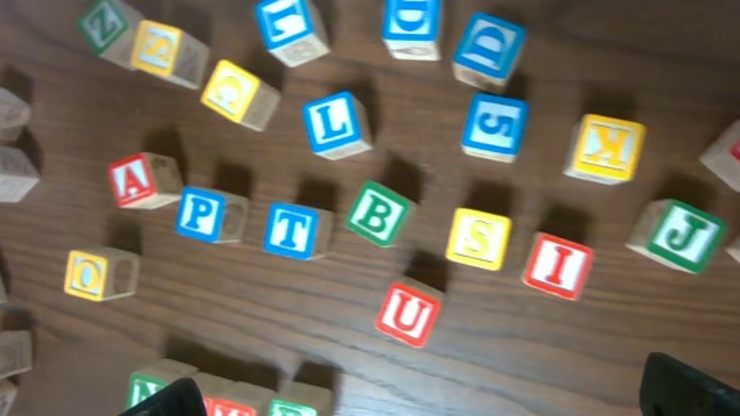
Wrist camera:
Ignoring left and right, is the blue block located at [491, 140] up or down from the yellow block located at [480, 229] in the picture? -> Up.
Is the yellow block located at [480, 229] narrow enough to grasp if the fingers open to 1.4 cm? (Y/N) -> N.
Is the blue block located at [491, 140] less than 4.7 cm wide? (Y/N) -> Y.
